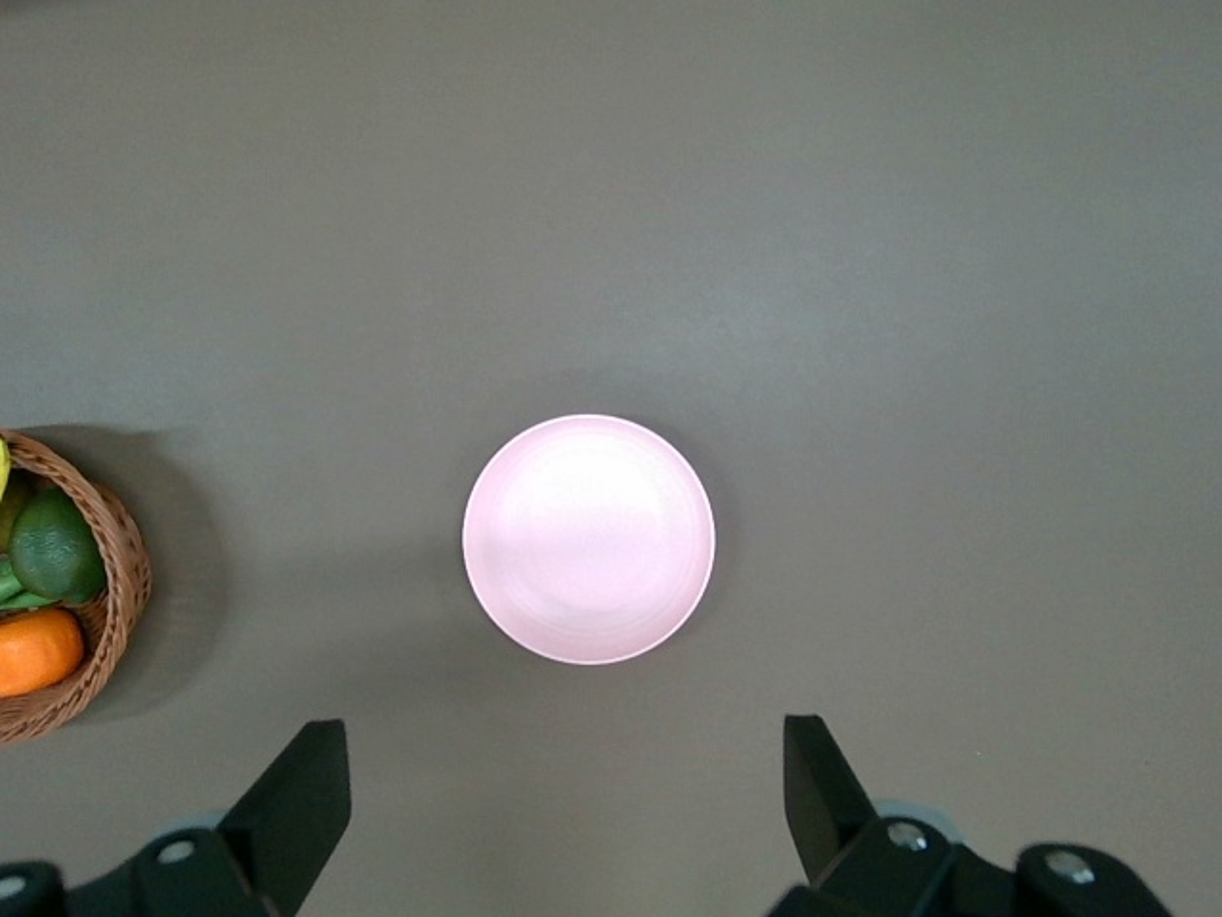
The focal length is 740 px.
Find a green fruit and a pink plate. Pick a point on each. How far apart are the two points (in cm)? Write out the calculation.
Green fruit: at (52, 549), depth ≈ 53.5 cm
Pink plate: at (587, 526), depth ≈ 59.3 cm
Offset across the image ≈ 38.9 cm
Depth offset = 59.3 − 53.5 = 5.8 cm
Total distance = √(offset across the image² + depth offset²) = √(38.9² + 5.8²) = 39.3 cm
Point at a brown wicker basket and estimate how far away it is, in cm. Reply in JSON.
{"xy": [107, 619], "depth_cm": 54.5}
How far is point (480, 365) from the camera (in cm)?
59.5
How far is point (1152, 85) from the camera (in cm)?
56.8
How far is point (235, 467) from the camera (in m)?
0.606
